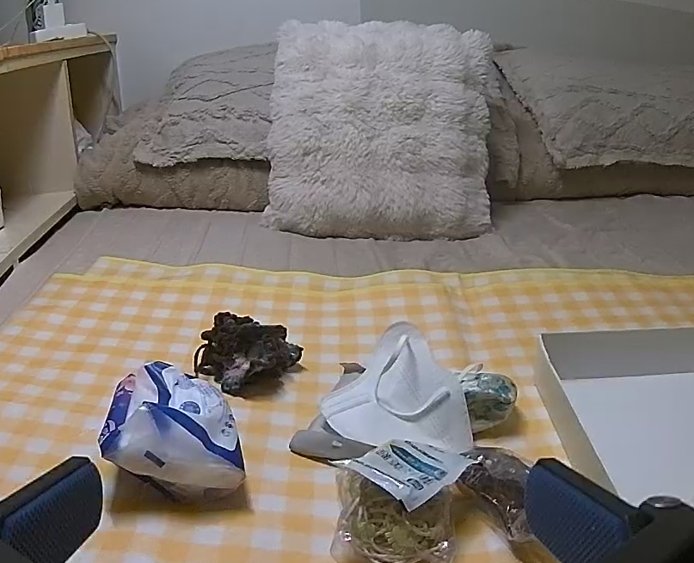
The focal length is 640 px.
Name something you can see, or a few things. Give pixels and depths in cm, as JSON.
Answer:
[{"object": "dark scrunchie", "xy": [248, 353], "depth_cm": 58.2}, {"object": "small patterned pouch", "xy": [492, 396], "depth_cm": 50.7}, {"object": "yellow checked cloth", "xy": [161, 306], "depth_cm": 73.3}, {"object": "white face mask", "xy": [402, 396], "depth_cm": 52.4}, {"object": "fluffy white pillow", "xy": [380, 143], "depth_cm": 96.3}, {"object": "blue-white tissue pack", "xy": [171, 443], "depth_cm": 40.2}]

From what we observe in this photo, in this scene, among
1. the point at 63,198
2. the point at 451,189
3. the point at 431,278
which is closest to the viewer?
the point at 431,278

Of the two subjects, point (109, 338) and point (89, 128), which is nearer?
point (109, 338)

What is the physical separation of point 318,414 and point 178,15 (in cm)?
112.8

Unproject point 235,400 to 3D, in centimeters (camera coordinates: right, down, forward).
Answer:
(-10.0, 10.7, 56.3)

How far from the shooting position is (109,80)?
1.327 metres

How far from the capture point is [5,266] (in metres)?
0.776

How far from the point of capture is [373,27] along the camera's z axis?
40.14 inches

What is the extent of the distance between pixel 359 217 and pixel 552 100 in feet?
1.657

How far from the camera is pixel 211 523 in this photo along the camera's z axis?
40.4 centimetres

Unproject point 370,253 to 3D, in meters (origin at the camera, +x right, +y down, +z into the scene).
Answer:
(0.033, -0.039, 0.925)

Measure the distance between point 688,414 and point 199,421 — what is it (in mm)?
426

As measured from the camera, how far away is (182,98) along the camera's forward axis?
110.3 centimetres

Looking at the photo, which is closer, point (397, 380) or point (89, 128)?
point (397, 380)

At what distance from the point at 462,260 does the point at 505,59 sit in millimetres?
693

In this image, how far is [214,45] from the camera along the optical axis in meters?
1.358

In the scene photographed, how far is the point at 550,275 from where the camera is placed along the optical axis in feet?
2.680

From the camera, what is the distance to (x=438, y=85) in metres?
0.975
